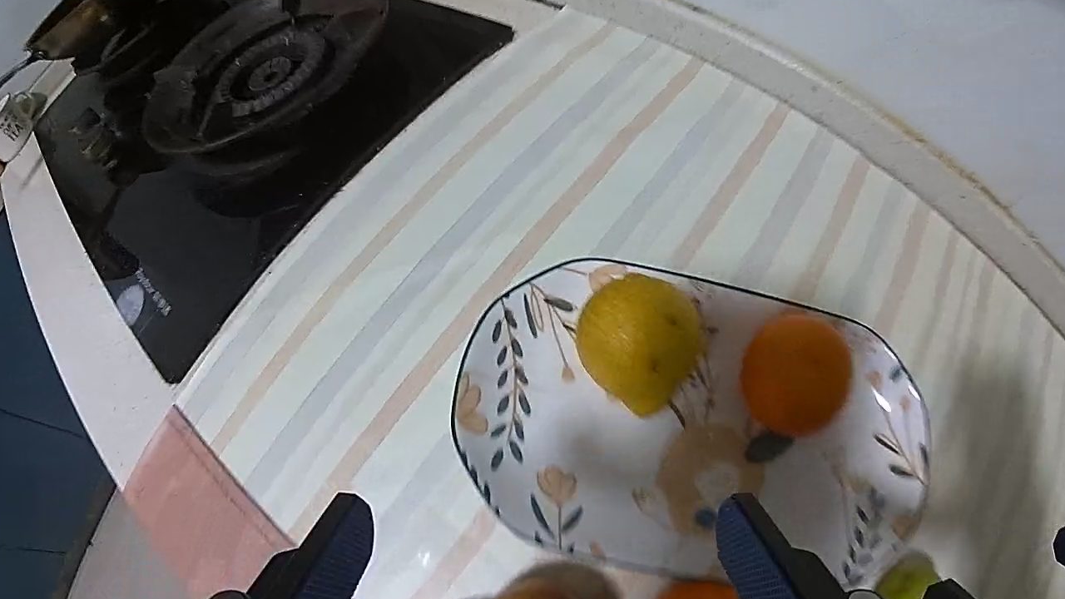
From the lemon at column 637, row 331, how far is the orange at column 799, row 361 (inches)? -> 3.3
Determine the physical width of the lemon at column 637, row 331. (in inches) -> 2.3
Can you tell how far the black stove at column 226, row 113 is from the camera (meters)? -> 0.333
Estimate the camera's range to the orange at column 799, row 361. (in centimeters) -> 22.7
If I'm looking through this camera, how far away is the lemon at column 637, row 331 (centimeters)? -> 22.4
